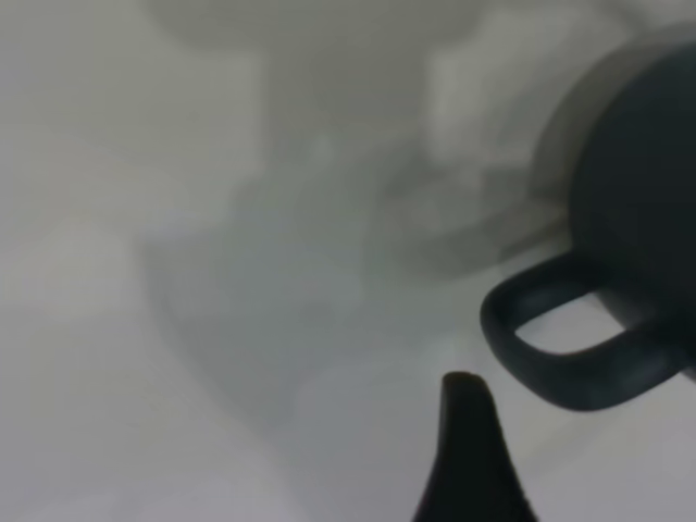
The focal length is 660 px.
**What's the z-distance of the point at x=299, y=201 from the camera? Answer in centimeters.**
21.8 cm

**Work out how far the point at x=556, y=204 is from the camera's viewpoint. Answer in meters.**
0.221 m

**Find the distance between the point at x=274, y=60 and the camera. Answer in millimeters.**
205 mm

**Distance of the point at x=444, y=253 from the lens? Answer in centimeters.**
22.5 cm

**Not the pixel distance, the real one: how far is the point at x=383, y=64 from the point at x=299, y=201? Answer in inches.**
2.0 in

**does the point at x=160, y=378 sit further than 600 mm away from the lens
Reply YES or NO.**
NO

